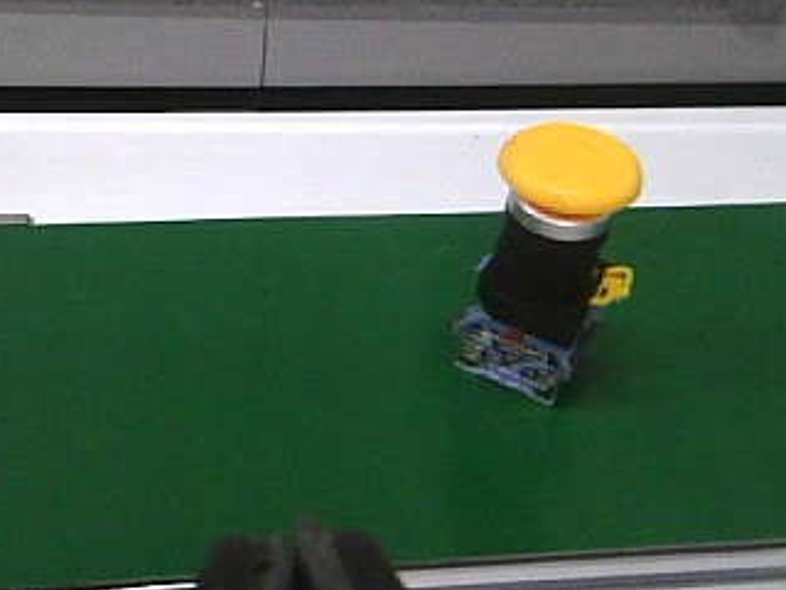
Input: What distance is the yellow button at pixel column 573, row 170 from the camera at? Roughly is fine. Say it as you would aloud.
Output: Thirty-two centimetres.
Input: Could you tell me the width of the yellow button at pixel column 573, row 170? Roughly is fine. Say it as you would aloud.
Output: Four centimetres.
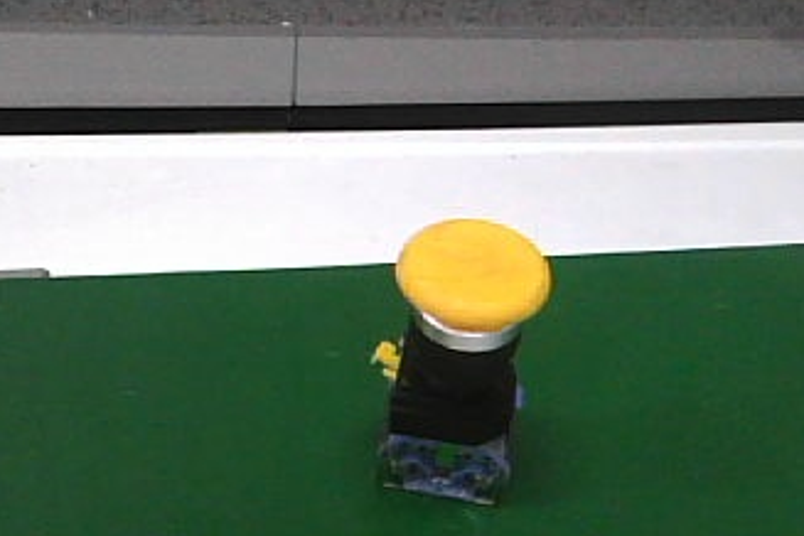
Input: What distance is the yellow button at pixel column 473, row 274 from the camera at? Roughly is fine. Say it as you would aloud.
Output: Twenty-nine centimetres.
